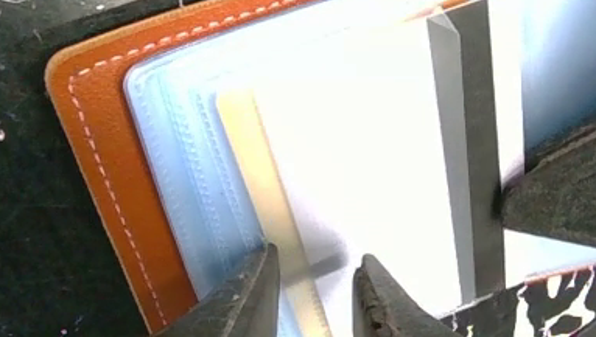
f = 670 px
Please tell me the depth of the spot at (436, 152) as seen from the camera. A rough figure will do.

146 mm

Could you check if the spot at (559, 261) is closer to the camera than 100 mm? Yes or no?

no

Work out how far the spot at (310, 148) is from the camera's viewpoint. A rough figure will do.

138 mm

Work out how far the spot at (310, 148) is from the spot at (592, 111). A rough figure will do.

69 mm

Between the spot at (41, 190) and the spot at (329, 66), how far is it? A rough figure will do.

59 mm

